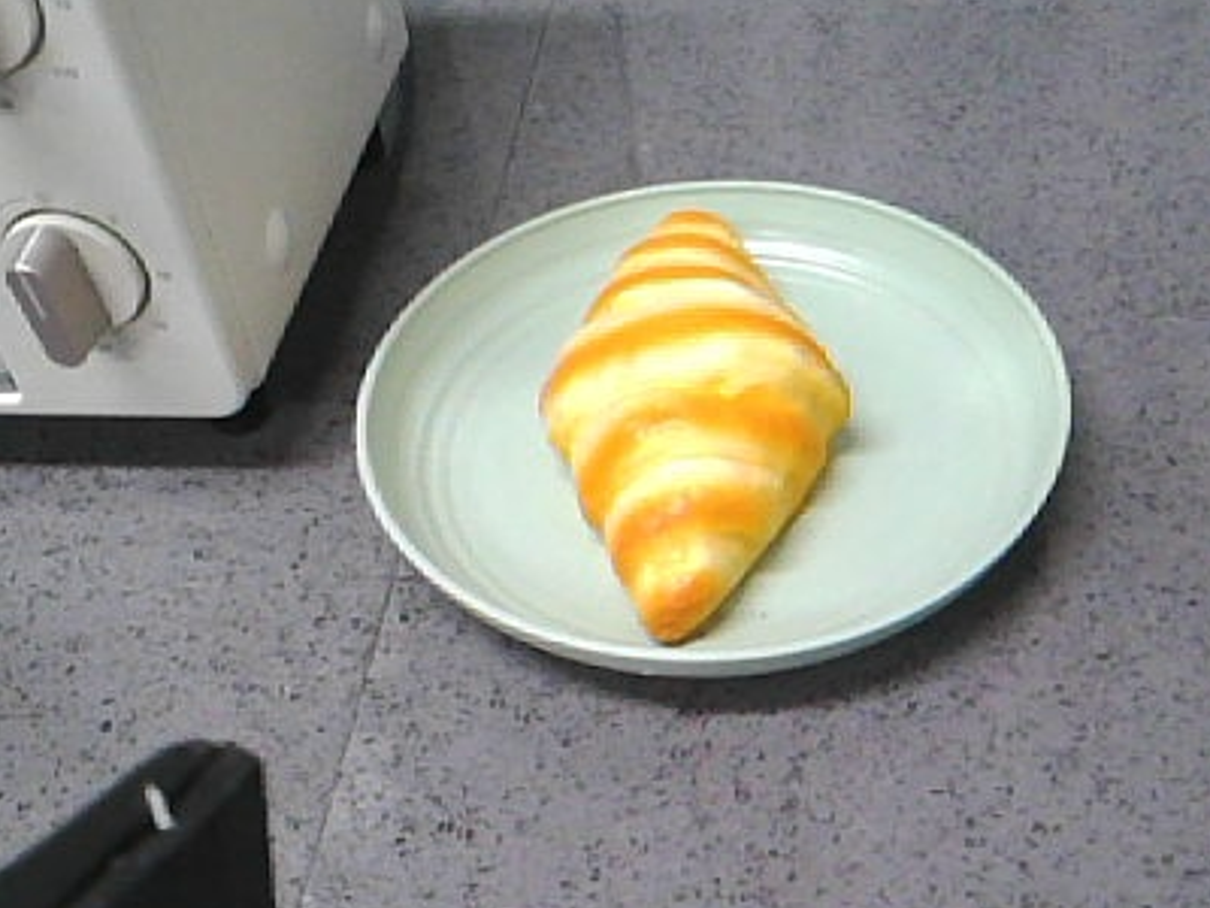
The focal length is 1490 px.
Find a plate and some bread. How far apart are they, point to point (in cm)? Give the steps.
Plate: at (945, 464), depth ~ 41.7 cm
Bread: at (697, 404), depth ~ 38.3 cm
Gap in the image plane ~ 7.1 cm
Depth gap = 41.7 - 38.3 = 3.4 cm
Total distance = sqrt(gap in the image plane**2 + depth gap**2) = sqrt(7.1**2 + 3.4**2) = 7.9 cm
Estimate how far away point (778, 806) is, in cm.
34.6
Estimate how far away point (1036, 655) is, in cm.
37.5
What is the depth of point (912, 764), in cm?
35.3
